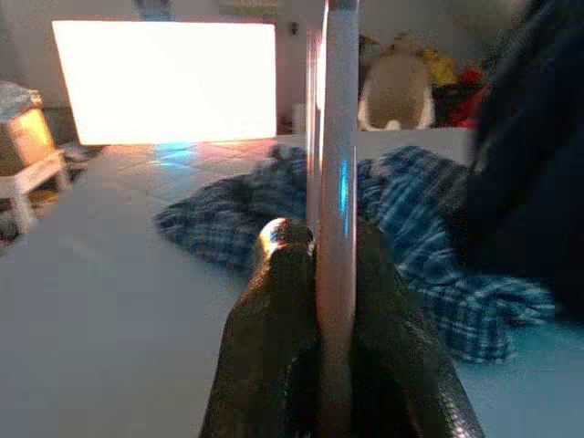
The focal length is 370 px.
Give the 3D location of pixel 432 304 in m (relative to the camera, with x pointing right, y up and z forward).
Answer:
(0.083, -0.052, 0.223)

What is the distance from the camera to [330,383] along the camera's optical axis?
0.200 feet

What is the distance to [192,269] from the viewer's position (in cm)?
28.7

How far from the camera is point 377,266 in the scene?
0.07 meters

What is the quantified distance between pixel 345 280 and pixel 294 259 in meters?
0.01

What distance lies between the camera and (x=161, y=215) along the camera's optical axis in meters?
0.37

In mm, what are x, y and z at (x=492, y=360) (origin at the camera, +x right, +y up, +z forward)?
(112, -80, 208)

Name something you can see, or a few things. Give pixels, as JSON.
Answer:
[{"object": "clear hanger", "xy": [337, 182]}]

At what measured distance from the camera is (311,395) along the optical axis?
0.197 ft

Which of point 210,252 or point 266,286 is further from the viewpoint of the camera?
point 210,252

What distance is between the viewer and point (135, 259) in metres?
0.30

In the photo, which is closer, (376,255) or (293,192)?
(376,255)

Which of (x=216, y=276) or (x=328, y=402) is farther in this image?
(x=216, y=276)

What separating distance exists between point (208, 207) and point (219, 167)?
259mm

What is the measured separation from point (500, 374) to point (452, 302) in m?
0.04

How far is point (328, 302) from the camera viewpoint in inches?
2.46

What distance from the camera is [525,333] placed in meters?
0.23
